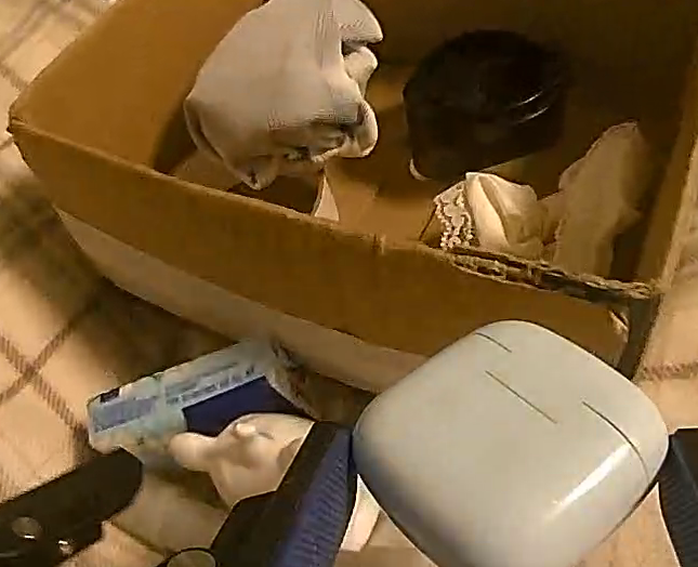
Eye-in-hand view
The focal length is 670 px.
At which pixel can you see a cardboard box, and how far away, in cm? (x=337, y=276), 16.8 centimetres
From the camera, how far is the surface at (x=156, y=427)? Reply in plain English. In this image, the depth of the surface at (x=156, y=427) is roughly 20.8 centimetres.
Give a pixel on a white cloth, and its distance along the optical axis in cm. (x=284, y=70), 23.8 centimetres
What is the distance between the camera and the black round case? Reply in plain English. The camera sees the black round case at a depth of 26.6 centimetres.
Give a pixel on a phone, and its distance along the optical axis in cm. I don't see any phone in this image.
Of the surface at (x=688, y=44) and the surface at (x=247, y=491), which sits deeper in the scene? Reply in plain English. Of the surface at (x=688, y=44) and the surface at (x=247, y=491), the one with the larger depth is the surface at (x=688, y=44).
